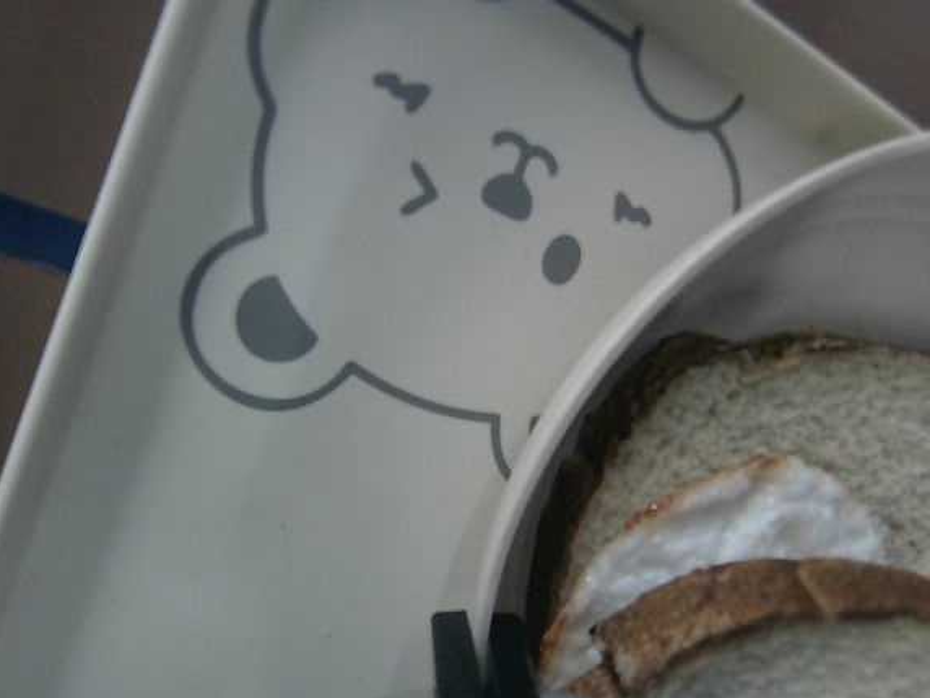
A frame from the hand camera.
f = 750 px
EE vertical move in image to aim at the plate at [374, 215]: up
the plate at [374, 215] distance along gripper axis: 1.6 cm
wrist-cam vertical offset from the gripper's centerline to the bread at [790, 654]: 0.1 cm up
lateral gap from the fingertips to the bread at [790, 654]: 6.9 cm right
